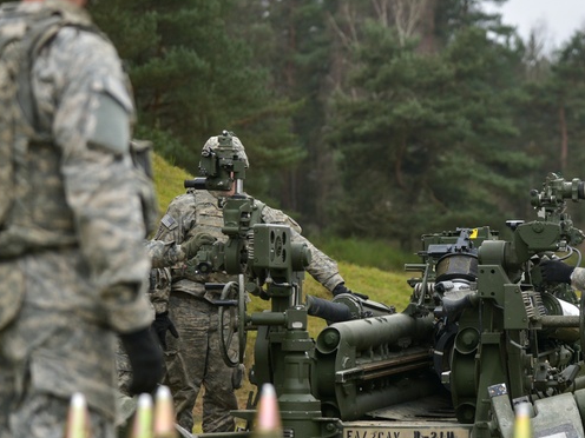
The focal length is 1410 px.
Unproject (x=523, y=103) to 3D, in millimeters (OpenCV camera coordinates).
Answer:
(7540, -3800, 46018)

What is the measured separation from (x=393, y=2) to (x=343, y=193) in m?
11.8

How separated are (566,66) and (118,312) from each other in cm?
4327

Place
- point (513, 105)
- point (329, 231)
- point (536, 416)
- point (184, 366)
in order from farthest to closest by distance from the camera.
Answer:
1. point (513, 105)
2. point (329, 231)
3. point (184, 366)
4. point (536, 416)

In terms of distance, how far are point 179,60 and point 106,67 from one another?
23.0m

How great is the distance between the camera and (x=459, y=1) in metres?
51.5

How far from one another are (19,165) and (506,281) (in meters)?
4.83

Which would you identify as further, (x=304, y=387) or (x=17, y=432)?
(x=304, y=387)

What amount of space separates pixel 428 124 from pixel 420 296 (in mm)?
28212

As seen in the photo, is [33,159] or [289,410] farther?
[289,410]

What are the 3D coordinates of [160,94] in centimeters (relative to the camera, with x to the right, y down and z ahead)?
(-260, -246, 2817)

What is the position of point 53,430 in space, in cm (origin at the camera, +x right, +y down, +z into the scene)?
(-77, 68, 453)

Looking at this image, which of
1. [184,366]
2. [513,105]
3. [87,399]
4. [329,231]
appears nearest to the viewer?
[87,399]

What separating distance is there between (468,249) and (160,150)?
1663 centimetres

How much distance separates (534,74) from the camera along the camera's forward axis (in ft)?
202

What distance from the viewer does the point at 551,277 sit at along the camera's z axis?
9.05m

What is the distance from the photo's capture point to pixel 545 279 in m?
9.19

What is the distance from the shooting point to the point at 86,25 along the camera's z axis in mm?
4720

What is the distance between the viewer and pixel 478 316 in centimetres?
940

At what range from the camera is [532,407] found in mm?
8725

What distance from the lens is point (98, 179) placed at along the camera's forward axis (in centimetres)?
447

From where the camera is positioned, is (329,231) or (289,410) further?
(329,231)

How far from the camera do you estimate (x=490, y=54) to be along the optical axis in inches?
1537
